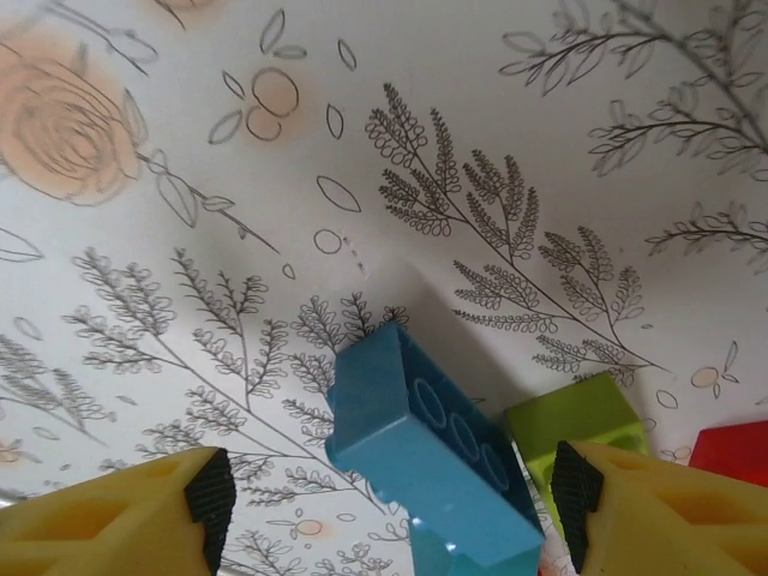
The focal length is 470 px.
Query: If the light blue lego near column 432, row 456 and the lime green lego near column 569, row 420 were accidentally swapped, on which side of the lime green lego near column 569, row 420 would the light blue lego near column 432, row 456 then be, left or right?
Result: Right
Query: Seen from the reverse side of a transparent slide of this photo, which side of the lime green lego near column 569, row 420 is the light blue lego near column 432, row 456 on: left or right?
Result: Right
